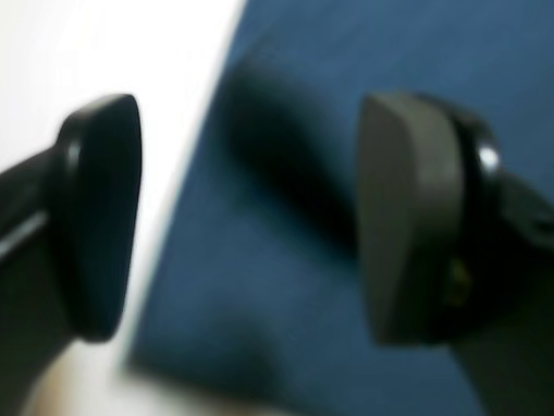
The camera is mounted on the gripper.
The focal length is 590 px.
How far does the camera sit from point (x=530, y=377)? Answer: 0.078 m.
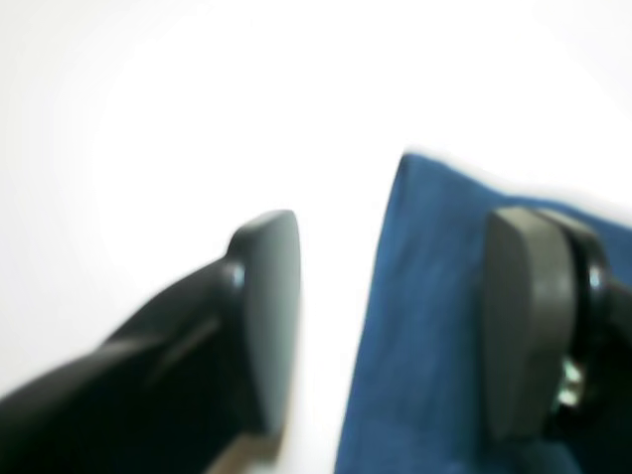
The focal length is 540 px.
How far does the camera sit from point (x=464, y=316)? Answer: 0.129 m.
